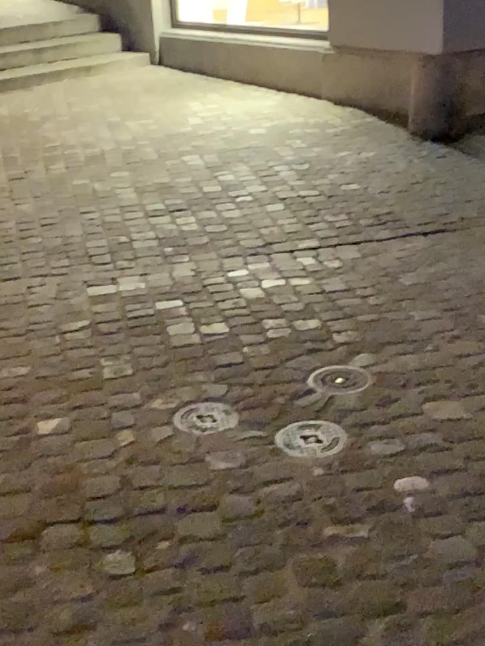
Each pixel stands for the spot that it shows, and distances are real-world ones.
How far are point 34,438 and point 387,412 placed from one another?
93 centimetres

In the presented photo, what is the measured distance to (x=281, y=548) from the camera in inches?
91.6

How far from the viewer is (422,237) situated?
14.4 feet

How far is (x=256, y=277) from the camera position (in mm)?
4019

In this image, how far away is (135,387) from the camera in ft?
10.2

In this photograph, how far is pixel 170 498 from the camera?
2532 millimetres

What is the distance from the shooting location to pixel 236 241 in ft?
14.7

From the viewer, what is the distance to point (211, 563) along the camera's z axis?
2.29 m

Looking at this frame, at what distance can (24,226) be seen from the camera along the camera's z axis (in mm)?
4863

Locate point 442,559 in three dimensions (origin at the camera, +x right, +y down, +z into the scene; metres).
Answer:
(0.41, 0.48, 2.27)

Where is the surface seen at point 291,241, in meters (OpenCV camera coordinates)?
(0.20, -0.34, 4.44)

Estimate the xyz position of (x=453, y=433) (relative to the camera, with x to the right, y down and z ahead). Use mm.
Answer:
(534, 277, 2768)

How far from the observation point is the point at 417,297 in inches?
146
